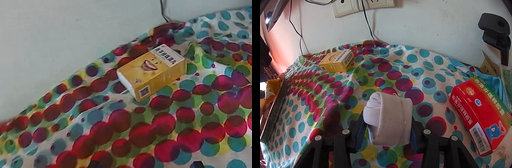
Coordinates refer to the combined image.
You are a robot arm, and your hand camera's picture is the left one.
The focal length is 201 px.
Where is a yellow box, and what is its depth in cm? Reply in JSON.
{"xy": [151, 72], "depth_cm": 26.9}
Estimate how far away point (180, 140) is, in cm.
23.5
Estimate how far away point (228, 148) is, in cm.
21.7
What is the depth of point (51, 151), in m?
0.26
